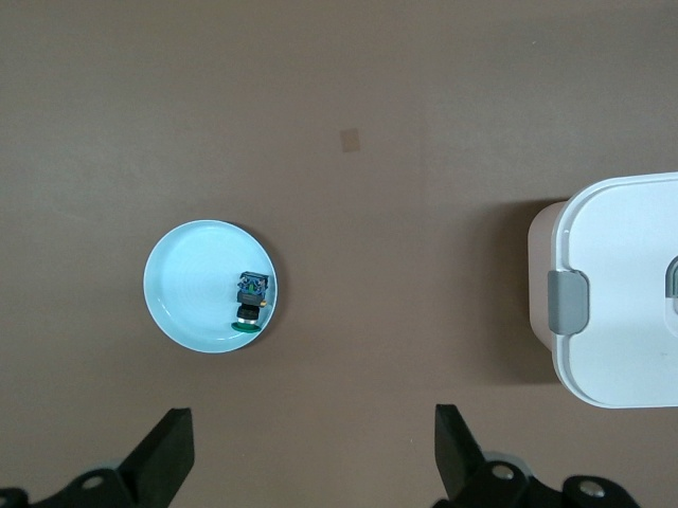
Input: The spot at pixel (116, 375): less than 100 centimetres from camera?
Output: Yes.
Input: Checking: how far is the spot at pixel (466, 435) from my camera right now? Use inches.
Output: 4.9 inches.
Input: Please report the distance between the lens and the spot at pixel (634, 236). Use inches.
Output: 15.5 inches.
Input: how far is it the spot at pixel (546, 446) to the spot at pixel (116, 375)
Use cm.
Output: 63.0 centimetres.
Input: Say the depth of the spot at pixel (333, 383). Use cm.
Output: 58.4 centimetres.
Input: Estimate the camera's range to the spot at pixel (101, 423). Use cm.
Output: 60.6 centimetres.
